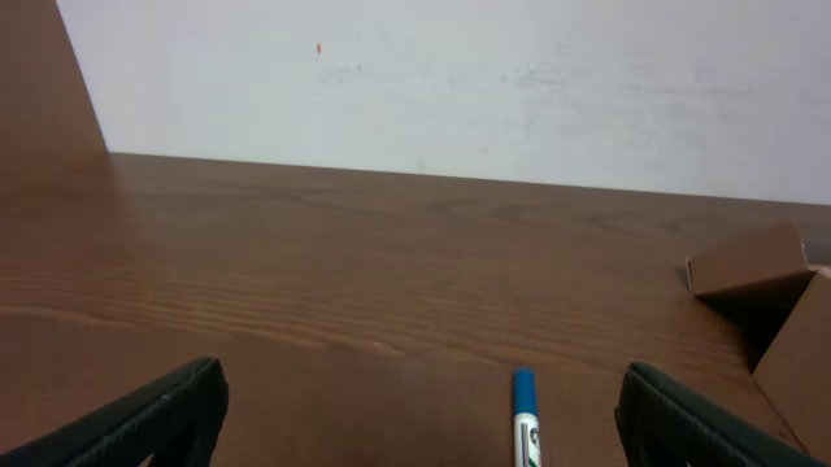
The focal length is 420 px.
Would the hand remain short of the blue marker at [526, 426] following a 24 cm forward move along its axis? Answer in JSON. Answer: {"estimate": false}
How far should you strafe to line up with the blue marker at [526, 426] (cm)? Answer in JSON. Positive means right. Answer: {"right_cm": 6.7}
